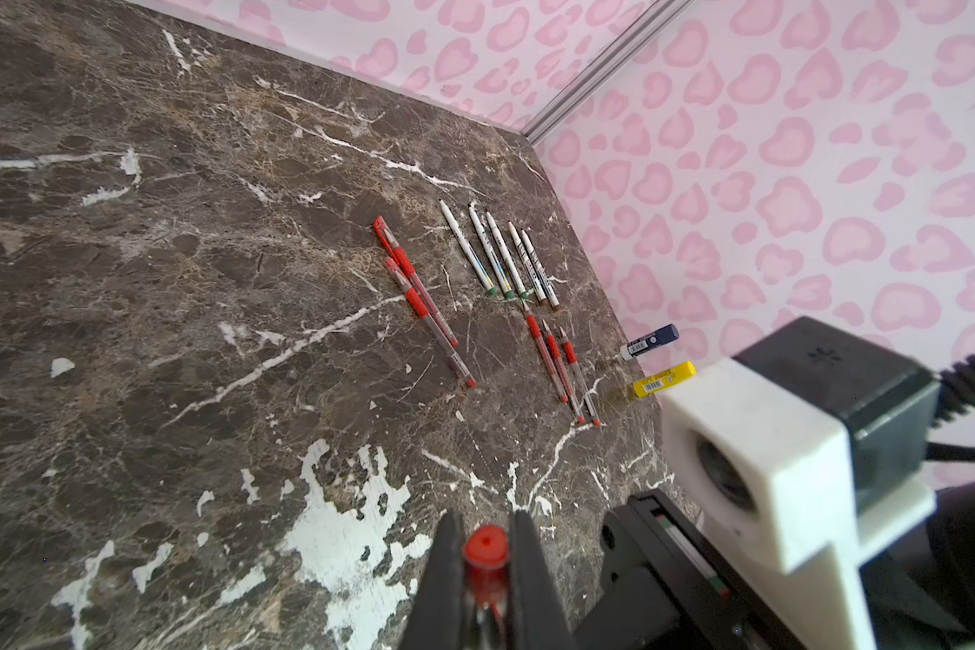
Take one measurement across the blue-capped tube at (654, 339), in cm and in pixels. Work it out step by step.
Physical size ≈ 10.0 cm
Opposite edges: (620, 354), (677, 330)
Size in the image = √((677 − 620)² + (354 − 330)²) = 62 px
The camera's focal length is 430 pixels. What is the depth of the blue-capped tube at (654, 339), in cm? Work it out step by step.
Distance from the camera = focal length × physical size ÷ size in the image = 430 × 10.0 ÷ 62 = 69.4 cm
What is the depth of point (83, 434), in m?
0.22
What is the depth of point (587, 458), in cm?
53.5
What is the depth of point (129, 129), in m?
0.31
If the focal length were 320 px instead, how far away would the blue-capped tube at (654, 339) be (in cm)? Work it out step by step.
Distance from the camera = focal length × physical size ÷ size in the image = 320 × 10.0 ÷ 62 = 51.6 cm
